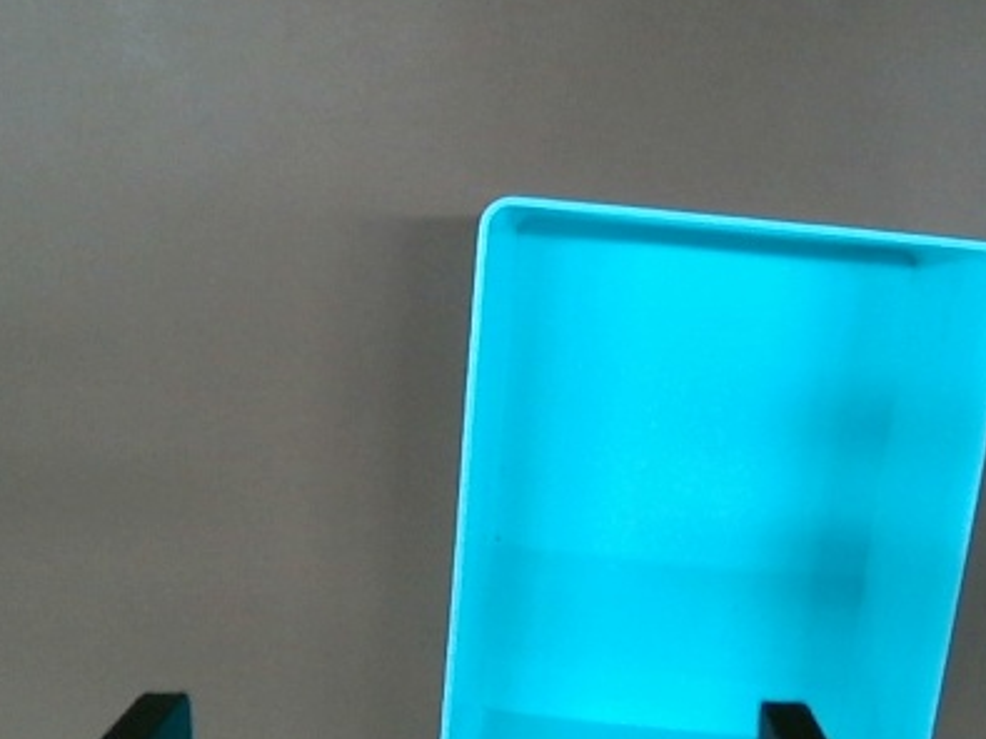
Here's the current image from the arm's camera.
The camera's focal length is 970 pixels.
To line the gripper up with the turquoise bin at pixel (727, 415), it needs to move 11.5cm to the right.
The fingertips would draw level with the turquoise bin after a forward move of 37.7cm.
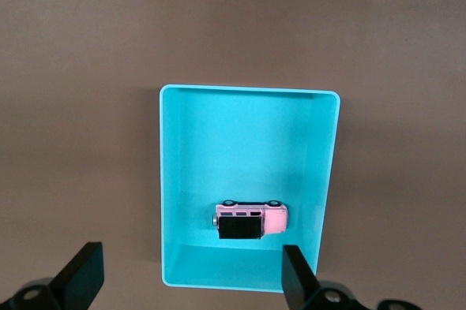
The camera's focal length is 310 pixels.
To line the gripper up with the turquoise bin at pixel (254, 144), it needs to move 8.1cm to the right.
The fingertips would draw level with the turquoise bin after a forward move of 35.9cm.
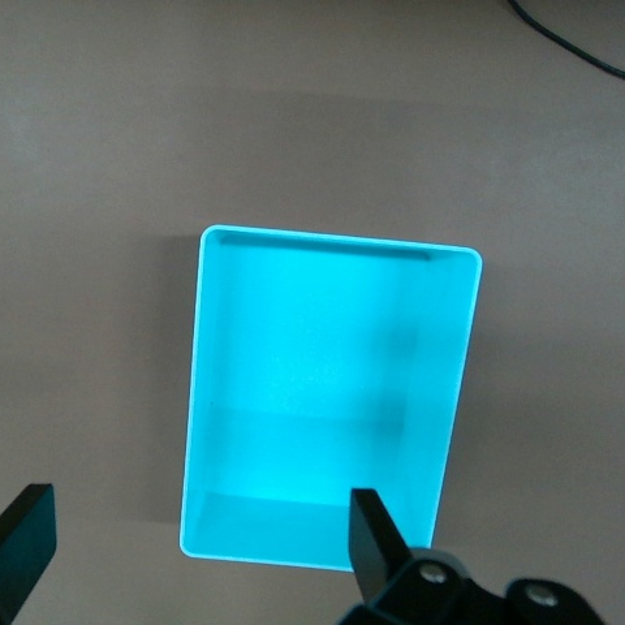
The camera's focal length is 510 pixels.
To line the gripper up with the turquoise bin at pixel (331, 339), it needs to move 11.2cm to the right.
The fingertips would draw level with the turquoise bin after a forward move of 37.7cm.
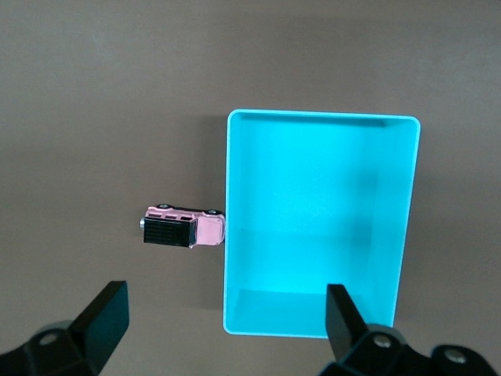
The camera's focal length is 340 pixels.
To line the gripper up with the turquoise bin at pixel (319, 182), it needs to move 11.9cm to the right.
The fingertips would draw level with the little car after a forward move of 33.9cm.
